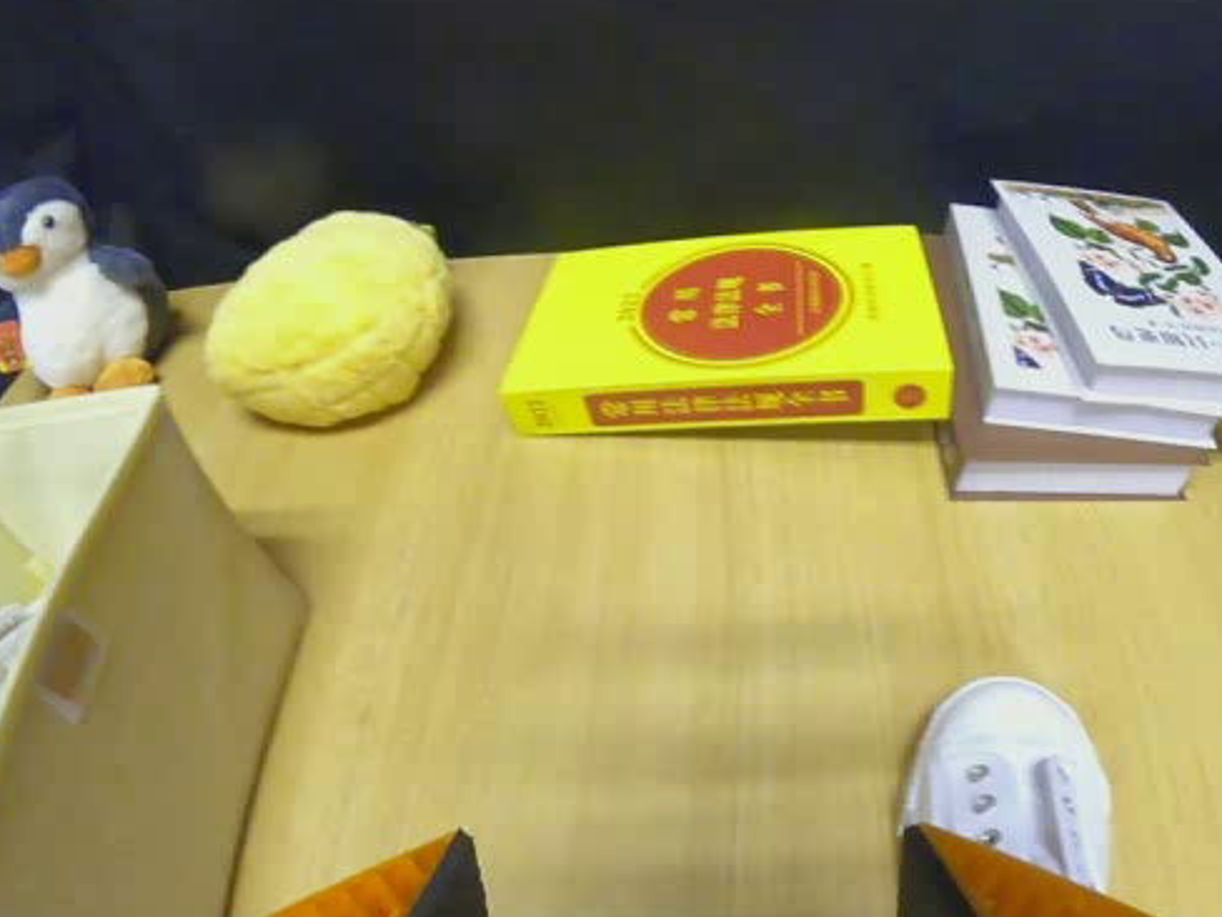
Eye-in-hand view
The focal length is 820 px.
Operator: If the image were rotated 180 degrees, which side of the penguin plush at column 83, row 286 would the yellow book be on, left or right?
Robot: Left.
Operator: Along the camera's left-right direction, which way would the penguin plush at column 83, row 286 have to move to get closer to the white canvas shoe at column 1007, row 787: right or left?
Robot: Right.
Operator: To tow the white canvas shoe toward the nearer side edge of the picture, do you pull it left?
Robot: No.
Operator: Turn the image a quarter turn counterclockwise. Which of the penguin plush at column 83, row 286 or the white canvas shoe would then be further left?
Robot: The penguin plush.
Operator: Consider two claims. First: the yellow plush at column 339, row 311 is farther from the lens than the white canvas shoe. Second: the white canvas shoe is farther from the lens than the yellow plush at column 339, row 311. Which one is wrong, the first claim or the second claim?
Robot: The second claim.
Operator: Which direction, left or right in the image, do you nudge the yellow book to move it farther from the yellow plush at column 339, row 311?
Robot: Right.
